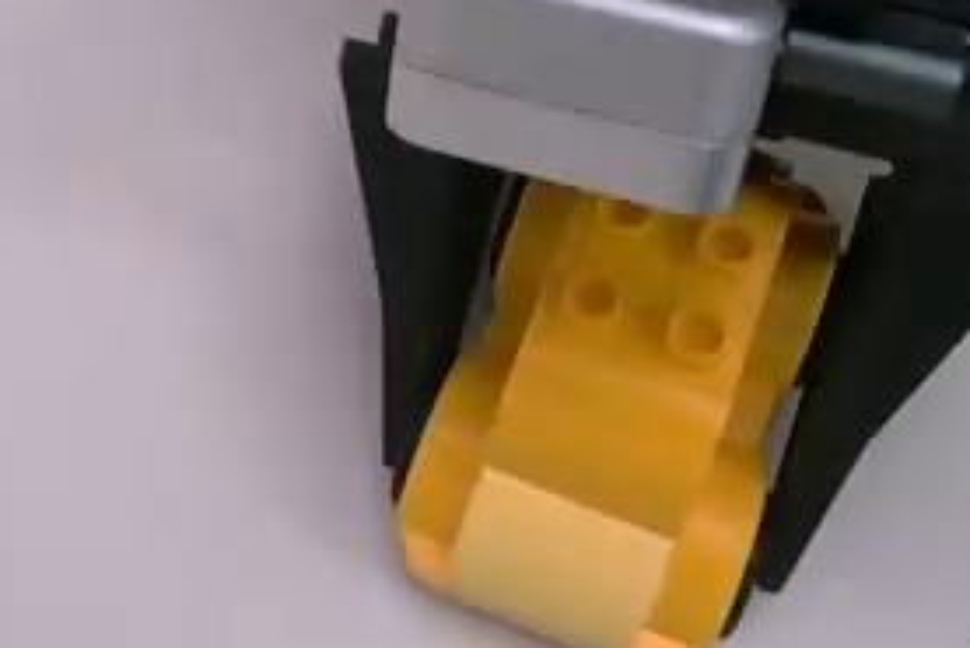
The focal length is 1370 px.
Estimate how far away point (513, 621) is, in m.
0.23
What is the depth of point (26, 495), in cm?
25.7
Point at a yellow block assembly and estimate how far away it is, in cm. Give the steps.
Location: (642, 387)
Edges: (474, 332), (764, 448)
Apparent size = sqrt((764 - 474)^2 + (448 - 332)^2) = 312 px
Actual size ≈ 4.9 cm
Depth = focal length * actual size / apparent size = 1370 * 4.9 / 312 = 21.5 cm
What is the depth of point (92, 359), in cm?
26.9
